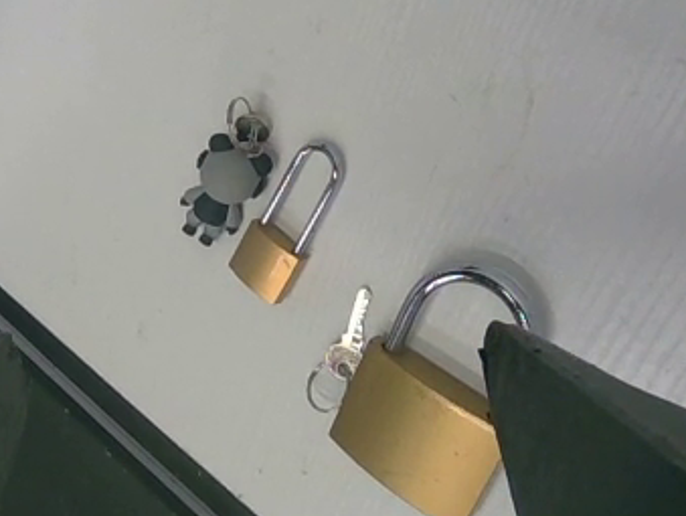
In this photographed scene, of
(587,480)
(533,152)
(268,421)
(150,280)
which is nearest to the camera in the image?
(587,480)

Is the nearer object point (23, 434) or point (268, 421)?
point (268, 421)

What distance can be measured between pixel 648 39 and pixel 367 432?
0.18m

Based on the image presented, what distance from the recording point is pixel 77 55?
15.72 inches

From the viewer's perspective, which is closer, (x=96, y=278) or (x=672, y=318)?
(x=672, y=318)

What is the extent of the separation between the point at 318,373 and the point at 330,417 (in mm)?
21

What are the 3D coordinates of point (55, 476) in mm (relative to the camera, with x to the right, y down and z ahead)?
(-177, 135, 473)

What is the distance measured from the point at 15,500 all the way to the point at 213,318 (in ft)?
0.77

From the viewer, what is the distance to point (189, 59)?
358 mm

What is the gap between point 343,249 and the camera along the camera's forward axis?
13.10 inches

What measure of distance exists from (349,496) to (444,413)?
0.08 m

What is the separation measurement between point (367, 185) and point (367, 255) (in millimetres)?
29

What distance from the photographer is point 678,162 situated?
0.26 metres

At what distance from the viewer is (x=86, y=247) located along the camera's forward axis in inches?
16.63

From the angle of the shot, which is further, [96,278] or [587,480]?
[96,278]

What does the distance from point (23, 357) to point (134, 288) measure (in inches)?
4.88

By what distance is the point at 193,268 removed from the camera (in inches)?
15.01

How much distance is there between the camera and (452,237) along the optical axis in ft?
1.00

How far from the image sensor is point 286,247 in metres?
0.34

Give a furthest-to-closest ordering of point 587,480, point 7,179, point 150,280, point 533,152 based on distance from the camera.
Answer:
point 7,179, point 150,280, point 533,152, point 587,480

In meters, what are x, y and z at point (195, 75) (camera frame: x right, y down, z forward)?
(-0.068, -0.084, 0.359)

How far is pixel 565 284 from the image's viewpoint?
28.5cm

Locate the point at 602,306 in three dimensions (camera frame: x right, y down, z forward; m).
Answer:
(0.088, 0.017, 0.279)
